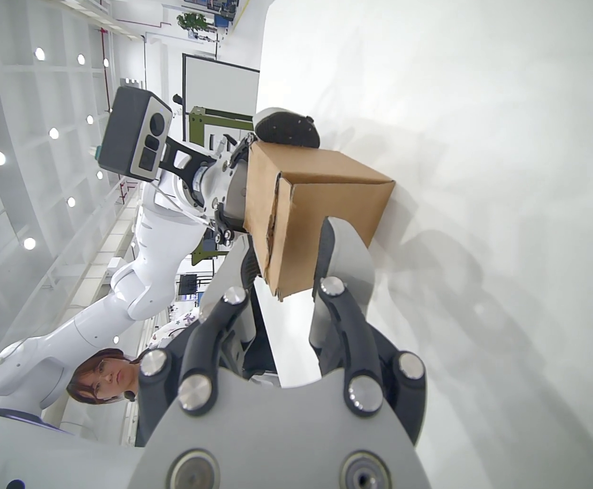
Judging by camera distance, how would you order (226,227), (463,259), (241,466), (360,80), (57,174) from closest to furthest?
(241,466) → (463,259) → (360,80) → (226,227) → (57,174)

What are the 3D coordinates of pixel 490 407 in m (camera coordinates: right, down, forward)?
(0.089, 0.075, 0.098)

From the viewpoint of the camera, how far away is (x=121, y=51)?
13.927 feet

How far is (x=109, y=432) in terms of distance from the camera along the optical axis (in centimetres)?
381.7

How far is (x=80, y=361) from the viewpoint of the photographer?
43.8cm

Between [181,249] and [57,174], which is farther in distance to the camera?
[57,174]

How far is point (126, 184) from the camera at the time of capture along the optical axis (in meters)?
5.64

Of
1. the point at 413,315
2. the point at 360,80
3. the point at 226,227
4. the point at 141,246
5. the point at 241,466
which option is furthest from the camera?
the point at 141,246

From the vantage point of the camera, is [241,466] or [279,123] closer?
[241,466]

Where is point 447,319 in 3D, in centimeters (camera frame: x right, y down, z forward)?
(8.0, 3.9, 11.8)

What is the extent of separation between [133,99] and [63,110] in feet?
19.76

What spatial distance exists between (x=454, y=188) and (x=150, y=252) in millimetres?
428

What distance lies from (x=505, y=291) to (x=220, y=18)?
478.1 centimetres

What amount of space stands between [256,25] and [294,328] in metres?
3.09

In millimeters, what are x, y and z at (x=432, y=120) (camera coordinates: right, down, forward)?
(75, -69, 117)

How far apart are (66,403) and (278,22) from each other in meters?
6.15

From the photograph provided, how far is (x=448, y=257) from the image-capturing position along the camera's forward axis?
0.381ft

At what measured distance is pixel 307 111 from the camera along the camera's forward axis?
0.848 ft

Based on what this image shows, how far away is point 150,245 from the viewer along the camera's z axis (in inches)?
14.51

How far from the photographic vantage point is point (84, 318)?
1.406 feet

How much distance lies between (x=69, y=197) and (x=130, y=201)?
61.37 inches

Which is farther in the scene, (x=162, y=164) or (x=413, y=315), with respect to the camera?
(x=162, y=164)

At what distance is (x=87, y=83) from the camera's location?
13.414 ft
